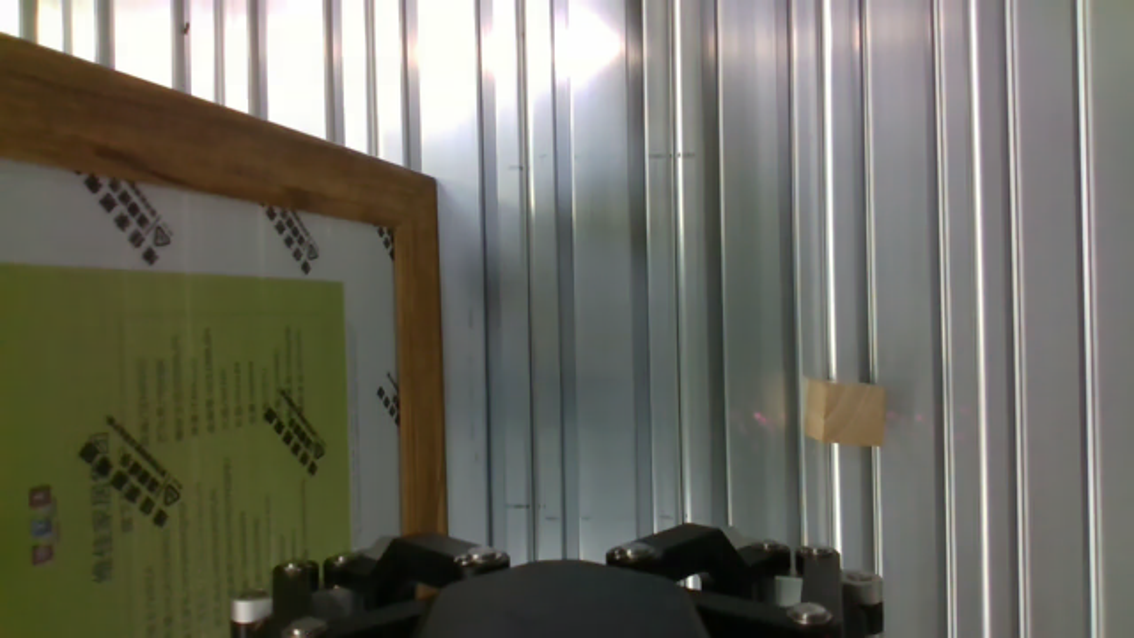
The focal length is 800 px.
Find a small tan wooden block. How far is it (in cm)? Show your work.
Position in the image: (844, 419)
Edge pixels: (807, 410), (884, 416)
Apparent size = √((884 − 807)² + (416 − 410)²) = 77 px
Real size ≈ 3.7 cm
Distance = focal length × real size / apparent size = 800 × 3.7 / 77 = 38.4 cm
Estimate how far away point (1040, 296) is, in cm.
43.1
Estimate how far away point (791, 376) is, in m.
0.430
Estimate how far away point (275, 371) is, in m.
0.311
